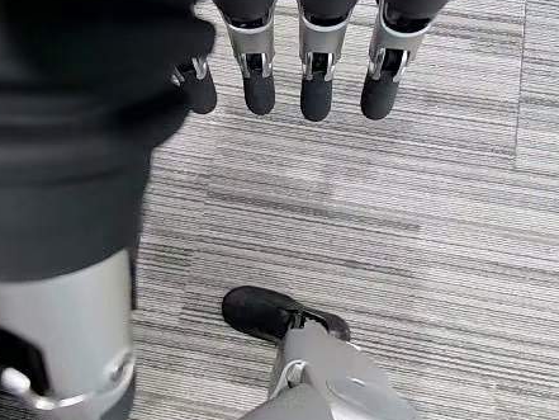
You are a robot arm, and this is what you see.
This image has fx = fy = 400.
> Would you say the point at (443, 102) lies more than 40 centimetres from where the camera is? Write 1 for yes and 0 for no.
1
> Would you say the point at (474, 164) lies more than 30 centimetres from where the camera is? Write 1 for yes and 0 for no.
1
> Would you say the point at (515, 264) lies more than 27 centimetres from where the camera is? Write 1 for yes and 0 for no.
1
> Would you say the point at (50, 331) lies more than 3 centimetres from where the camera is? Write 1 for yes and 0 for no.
1
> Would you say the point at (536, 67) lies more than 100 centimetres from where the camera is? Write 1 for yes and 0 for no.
0
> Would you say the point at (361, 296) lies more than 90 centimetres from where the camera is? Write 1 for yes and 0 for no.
0
